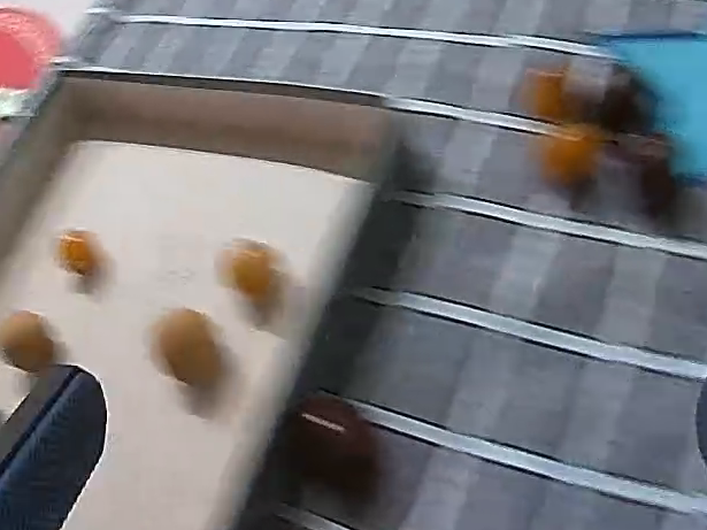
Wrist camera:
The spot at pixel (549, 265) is 0 cm above the tabletop.
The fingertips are 10 cm off the tabletop.
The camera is 22 cm above the tabletop.
